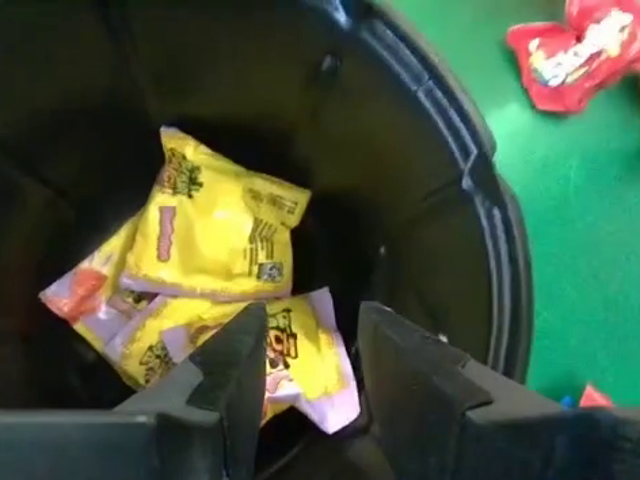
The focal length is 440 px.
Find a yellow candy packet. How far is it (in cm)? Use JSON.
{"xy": [223, 212], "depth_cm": 19.6}
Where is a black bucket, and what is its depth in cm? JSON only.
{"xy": [11, 96], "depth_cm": 14.0}
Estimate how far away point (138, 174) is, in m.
0.211
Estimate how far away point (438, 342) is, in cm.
8.2
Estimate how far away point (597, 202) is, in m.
0.267
